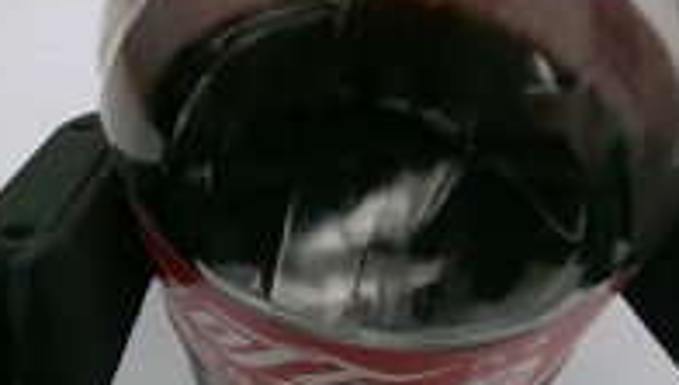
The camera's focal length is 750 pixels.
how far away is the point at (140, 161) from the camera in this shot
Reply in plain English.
Looks like 8.0 centimetres.
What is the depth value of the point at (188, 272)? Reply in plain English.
Depth: 8.0 centimetres.
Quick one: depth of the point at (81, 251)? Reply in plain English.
Its depth is about 8.1 centimetres.
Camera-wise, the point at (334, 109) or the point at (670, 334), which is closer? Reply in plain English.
The closer one is the point at (334, 109).
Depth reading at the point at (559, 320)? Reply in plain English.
7.8 centimetres or so.
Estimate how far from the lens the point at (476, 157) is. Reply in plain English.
7.1 centimetres.
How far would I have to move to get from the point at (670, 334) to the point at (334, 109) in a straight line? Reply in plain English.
Somewhere around 6.0 centimetres.
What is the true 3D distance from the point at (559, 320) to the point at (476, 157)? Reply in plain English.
I get 2.0 centimetres.
